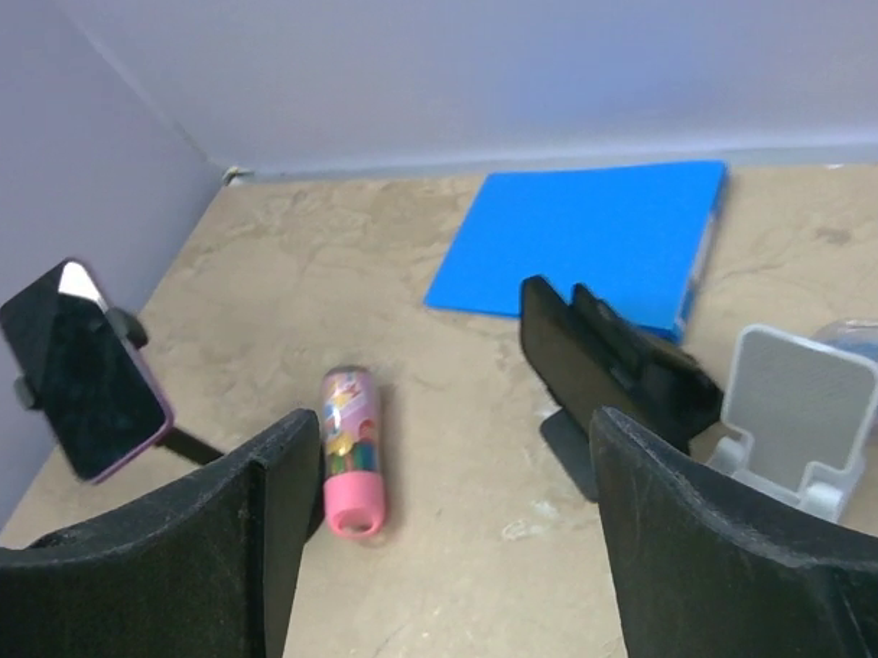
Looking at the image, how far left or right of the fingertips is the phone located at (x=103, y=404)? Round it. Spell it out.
Left: twenty-two centimetres.
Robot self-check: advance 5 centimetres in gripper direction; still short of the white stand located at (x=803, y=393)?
Yes.
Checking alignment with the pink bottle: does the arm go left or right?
Left.
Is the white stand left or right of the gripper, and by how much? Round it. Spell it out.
Right: sixteen centimetres.
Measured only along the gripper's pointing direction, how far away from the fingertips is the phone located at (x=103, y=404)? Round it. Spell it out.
Fourteen centimetres.
